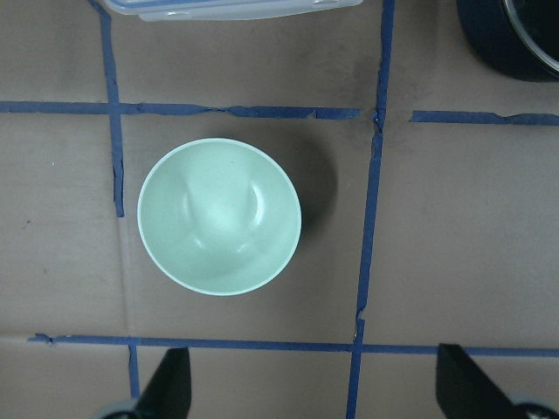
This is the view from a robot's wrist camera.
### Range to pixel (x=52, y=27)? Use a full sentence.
The distance between the lens and pixel (x=52, y=27) is 0.343 metres.

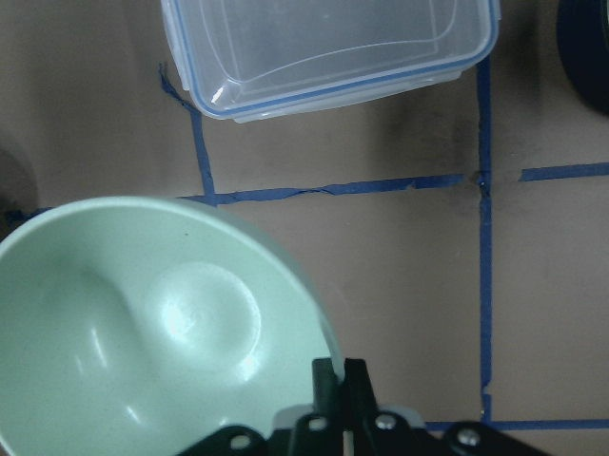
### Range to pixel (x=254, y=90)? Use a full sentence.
The distance between the lens and pixel (x=254, y=90) is 0.364 metres.

